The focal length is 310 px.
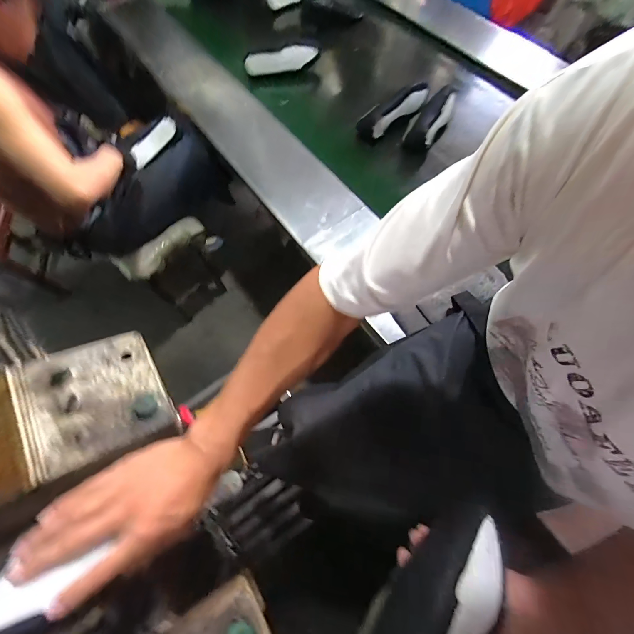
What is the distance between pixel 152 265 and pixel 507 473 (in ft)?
3.955

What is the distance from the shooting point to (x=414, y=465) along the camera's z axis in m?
0.570

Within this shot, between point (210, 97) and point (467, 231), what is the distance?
156.4cm

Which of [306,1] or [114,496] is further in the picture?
[306,1]

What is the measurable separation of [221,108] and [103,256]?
0.808m

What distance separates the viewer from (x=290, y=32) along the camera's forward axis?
1.459m

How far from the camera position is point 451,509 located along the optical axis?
52.9 centimetres

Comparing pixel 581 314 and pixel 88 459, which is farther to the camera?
pixel 88 459

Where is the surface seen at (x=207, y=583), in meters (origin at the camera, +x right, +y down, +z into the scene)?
(-0.333, 0.809, 0.941)

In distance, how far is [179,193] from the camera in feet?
3.845

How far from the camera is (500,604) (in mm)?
311

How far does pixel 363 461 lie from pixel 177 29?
70.03 inches

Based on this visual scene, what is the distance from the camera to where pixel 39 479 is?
504 millimetres

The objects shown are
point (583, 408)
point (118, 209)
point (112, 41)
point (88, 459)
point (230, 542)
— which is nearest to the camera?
point (583, 408)

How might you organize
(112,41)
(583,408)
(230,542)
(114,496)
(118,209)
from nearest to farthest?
(583,408) → (114,496) → (230,542) → (118,209) → (112,41)

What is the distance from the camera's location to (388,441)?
589 mm

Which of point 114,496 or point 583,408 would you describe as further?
point 114,496

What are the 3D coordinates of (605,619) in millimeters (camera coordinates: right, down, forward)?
(303, 317, 325)

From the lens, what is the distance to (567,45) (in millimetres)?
1323

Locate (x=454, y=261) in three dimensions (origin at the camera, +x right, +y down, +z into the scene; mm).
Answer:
(115, -47, 260)

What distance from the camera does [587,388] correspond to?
0.262m

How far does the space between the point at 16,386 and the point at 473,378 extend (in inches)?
32.67

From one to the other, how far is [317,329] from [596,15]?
6.180 feet
